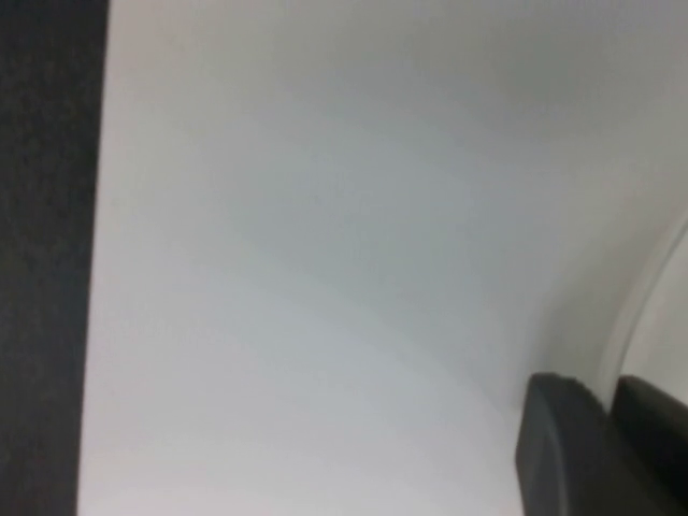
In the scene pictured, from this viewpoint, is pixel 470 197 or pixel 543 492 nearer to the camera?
pixel 543 492

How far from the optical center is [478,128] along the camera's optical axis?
0.403 feet

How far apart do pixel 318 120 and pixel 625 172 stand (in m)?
0.058

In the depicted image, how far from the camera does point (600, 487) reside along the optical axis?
7.5 cm

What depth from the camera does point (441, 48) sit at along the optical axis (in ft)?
0.395

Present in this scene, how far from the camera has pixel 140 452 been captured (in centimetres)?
14.3

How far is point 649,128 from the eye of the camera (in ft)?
0.387

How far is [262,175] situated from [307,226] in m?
0.013

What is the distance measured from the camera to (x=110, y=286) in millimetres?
136

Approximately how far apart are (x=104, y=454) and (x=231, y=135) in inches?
2.98

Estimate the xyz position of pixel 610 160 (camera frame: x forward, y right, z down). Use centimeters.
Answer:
(12.0, 5.0, -2.0)

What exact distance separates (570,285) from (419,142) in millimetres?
40

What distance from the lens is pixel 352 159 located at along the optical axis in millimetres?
126

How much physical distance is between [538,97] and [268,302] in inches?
2.59

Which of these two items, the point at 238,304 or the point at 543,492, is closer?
the point at 543,492

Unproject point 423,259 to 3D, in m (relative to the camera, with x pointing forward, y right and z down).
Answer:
(0.129, 0.017, -0.001)

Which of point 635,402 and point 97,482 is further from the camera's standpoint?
point 97,482

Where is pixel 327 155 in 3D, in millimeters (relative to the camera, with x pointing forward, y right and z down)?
(127, -2, -22)

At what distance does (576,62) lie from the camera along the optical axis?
0.118 meters

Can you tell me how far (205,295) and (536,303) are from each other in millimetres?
67

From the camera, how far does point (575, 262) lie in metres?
0.125
